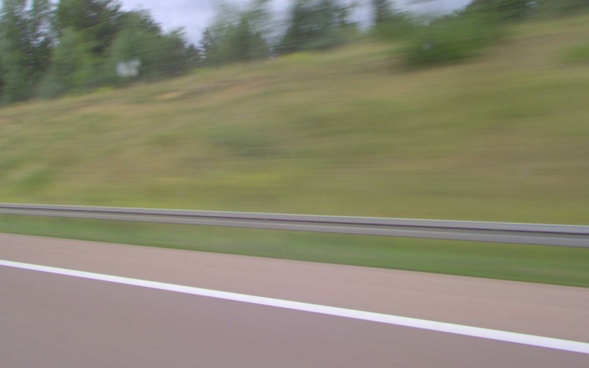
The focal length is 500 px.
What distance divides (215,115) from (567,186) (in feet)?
49.5

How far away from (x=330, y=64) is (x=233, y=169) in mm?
11185

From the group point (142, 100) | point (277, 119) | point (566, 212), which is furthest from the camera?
point (142, 100)

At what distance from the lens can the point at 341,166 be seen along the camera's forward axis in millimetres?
16033

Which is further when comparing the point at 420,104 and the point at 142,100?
the point at 142,100

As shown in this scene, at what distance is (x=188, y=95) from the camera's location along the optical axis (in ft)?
88.8

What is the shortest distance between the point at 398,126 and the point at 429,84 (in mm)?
3810

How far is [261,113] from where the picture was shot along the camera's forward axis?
71.9ft

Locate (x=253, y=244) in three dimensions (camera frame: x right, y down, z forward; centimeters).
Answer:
(-85, 117, 1026)

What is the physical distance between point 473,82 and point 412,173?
5577 mm

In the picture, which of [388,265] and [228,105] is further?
[228,105]

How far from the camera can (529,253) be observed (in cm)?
966

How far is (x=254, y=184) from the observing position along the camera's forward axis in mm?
15286

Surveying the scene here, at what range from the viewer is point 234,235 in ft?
40.9

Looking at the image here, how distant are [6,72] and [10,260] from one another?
177ft

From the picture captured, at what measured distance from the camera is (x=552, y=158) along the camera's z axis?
1382 centimetres

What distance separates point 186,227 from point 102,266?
3.20 m

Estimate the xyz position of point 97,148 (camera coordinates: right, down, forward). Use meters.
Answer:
(-9.51, -1.63, 23.51)

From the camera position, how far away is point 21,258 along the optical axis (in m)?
8.88

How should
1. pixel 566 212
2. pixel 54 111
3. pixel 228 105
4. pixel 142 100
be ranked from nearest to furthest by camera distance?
pixel 566 212, pixel 228 105, pixel 142 100, pixel 54 111

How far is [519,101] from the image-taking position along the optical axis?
54.8 ft

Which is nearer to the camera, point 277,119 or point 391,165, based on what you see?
point 391,165

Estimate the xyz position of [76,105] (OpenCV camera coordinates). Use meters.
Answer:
(-14.47, -5.01, 32.19)
